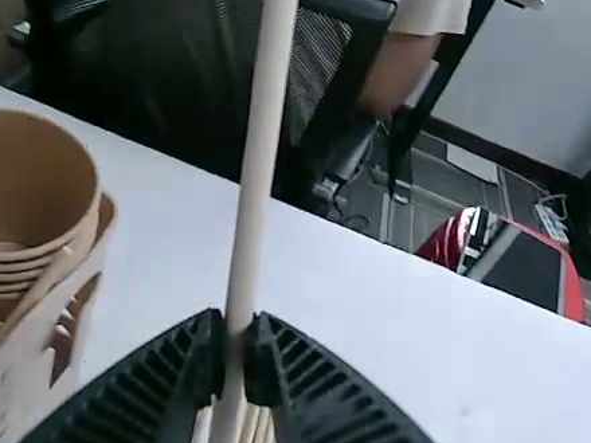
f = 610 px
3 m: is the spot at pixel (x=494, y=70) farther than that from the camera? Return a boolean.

False

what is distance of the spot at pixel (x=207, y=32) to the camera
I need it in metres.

0.701 m.

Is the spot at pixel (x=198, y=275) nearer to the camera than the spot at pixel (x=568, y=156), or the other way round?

The spot at pixel (x=198, y=275).

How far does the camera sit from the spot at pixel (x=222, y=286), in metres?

0.467 m.

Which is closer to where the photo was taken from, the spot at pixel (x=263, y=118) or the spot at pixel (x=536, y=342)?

The spot at pixel (x=263, y=118).

